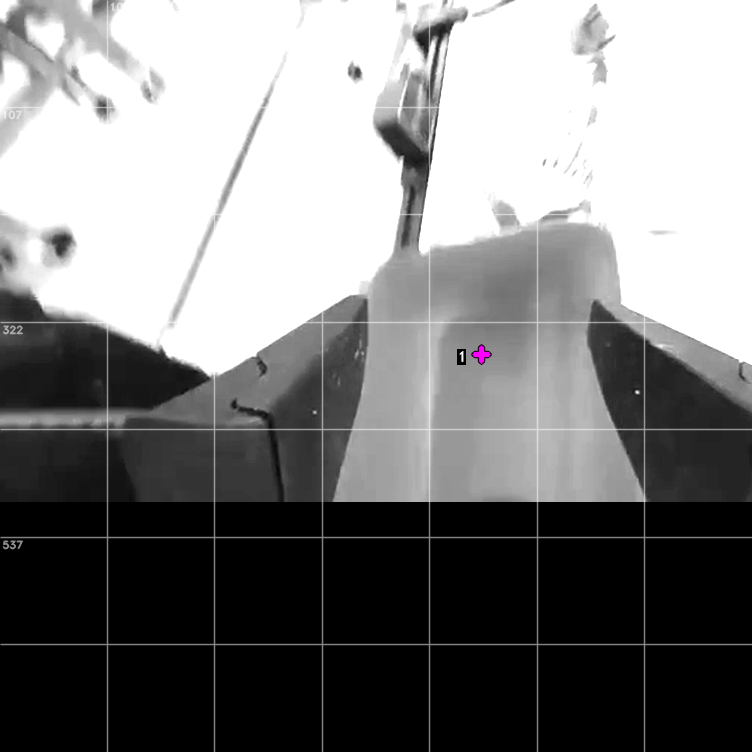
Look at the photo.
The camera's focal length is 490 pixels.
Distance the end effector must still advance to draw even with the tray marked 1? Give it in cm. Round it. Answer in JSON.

{"result_cm": 14}

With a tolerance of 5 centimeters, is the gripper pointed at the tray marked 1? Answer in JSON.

{"result": false}

